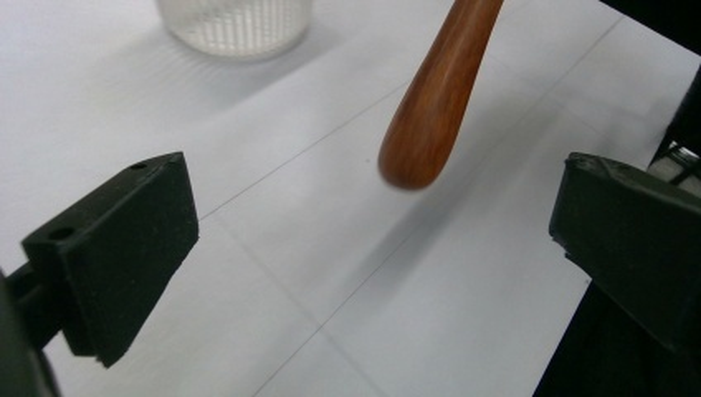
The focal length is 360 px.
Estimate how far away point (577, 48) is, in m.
0.403
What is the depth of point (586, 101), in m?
0.353
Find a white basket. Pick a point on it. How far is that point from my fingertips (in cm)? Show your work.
Where the fingertips would meet: at (366, 183), depth: about 10.8 cm
White basket: at (247, 28), depth: about 26.0 cm
Ahead = object depth - fingertip depth = 26.0 - 10.8 = 15.2 cm
Right of the fingertips: about -8.0 cm
Down from the fingertips: about -11.9 cm
Distance = sqrt(ahead^2 + right^2 + down^2) = sqrt(15.2^2 + (-8.0)^2 + (-11.9)^2) = 20.9 cm
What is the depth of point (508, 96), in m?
0.331
